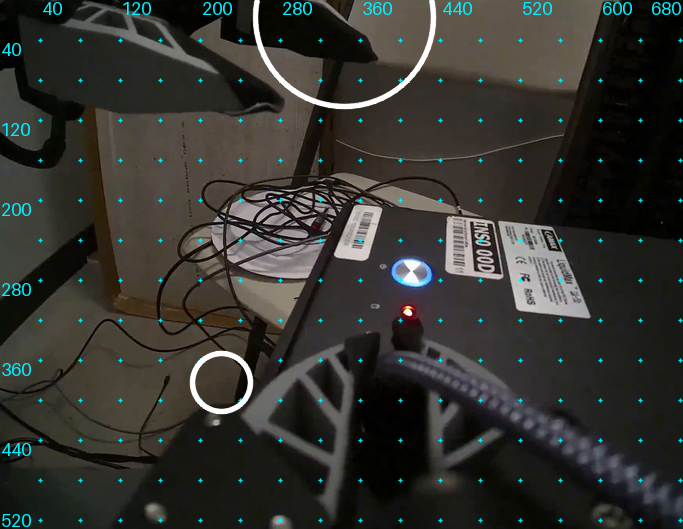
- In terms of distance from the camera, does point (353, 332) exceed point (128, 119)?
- nope
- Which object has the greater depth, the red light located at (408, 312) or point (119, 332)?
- point (119, 332)
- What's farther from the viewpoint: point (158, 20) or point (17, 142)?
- point (17, 142)
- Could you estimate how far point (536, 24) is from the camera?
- roughly 49.8 cm
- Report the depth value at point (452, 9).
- roughly 57.7 cm
